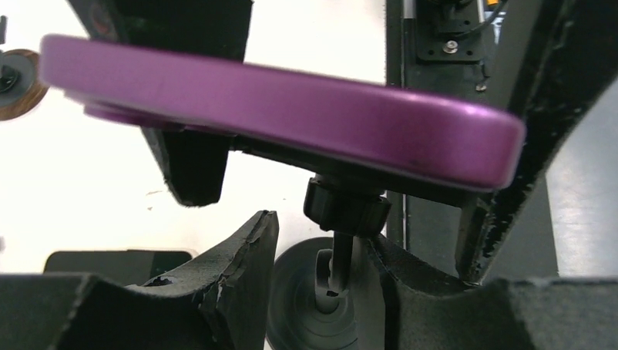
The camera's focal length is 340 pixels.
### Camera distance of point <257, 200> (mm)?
326 millimetres.

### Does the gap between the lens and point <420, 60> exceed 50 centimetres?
No

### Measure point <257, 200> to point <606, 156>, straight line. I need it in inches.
It comes to 13.2 inches.

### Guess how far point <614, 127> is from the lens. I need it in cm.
Depth: 31.6 centimetres.

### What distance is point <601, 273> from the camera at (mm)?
I'd estimate 278 millimetres.

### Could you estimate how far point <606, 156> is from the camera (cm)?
The camera is 30.8 centimetres from point <606, 156>.

